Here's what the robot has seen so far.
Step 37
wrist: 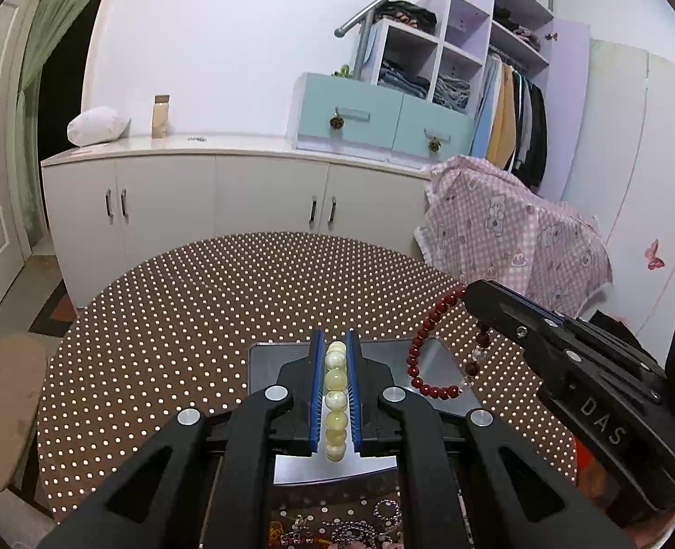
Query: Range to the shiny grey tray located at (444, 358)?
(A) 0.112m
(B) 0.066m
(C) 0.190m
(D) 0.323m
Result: C
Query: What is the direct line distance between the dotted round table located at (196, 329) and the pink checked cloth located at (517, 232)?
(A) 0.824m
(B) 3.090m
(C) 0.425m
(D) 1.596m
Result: A
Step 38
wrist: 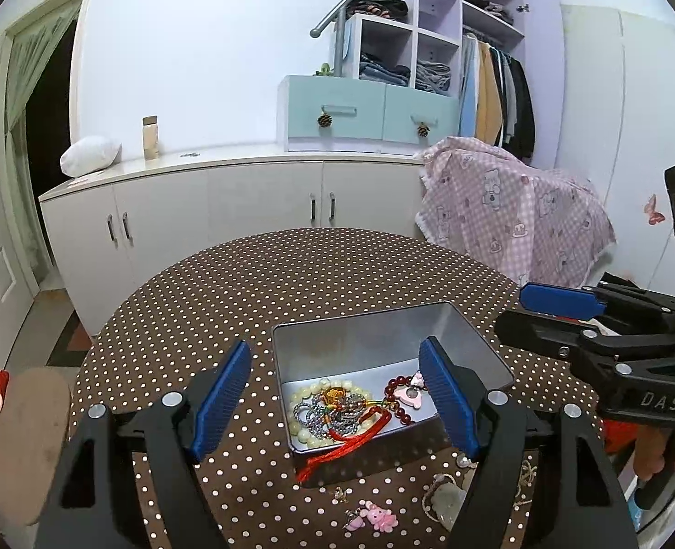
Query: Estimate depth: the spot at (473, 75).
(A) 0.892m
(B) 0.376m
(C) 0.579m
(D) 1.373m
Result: A
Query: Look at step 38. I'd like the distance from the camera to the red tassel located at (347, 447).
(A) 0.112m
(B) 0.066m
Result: A
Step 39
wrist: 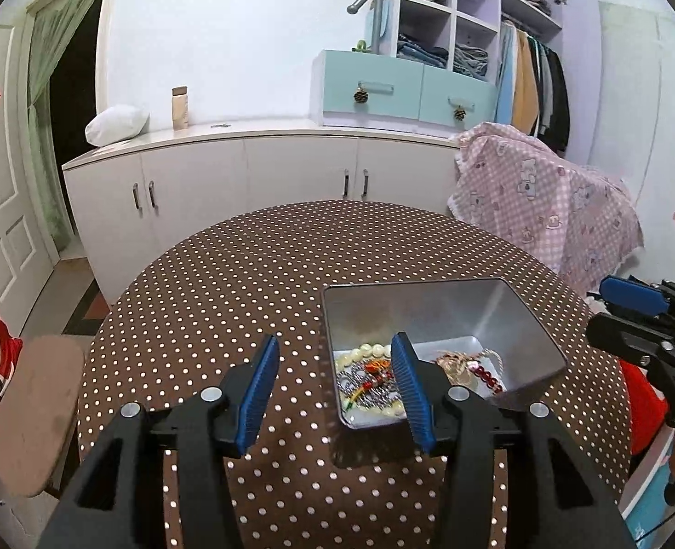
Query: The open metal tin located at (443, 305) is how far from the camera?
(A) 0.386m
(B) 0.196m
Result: B
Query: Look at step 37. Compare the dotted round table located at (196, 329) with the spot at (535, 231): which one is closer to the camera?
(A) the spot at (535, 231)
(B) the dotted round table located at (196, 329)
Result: B
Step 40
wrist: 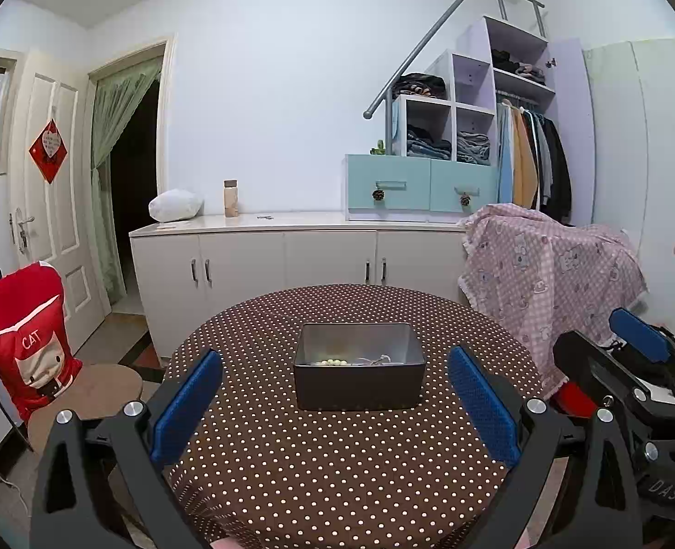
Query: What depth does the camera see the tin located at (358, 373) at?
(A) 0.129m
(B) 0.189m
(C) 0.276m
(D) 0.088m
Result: C
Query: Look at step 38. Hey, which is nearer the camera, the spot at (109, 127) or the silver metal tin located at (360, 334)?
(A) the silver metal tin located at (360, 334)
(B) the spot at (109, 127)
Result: A
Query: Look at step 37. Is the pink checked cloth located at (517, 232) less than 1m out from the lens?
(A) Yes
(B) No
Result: A
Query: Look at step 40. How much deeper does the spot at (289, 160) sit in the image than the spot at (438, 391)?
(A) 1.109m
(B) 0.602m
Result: A
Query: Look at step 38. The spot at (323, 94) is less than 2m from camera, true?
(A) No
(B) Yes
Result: B
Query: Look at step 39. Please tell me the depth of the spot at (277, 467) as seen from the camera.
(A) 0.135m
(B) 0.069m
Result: A
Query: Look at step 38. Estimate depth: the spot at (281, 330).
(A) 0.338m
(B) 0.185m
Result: B
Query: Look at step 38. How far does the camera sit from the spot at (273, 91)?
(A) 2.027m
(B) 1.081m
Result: B
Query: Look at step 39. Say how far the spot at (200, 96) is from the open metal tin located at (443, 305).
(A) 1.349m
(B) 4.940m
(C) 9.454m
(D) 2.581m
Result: A
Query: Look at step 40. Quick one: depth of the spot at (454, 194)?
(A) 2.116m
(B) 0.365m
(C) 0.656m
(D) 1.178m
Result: D
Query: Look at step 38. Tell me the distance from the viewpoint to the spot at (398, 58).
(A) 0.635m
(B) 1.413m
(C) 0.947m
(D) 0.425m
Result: C
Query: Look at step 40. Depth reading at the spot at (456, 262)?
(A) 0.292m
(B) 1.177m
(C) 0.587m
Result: B
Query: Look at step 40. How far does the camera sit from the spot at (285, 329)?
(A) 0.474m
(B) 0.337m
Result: A
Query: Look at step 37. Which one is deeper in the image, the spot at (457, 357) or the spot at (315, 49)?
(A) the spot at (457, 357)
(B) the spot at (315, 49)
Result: B
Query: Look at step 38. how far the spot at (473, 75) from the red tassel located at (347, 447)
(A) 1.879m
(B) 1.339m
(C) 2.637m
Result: B
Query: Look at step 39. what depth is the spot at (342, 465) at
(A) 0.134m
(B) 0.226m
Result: A
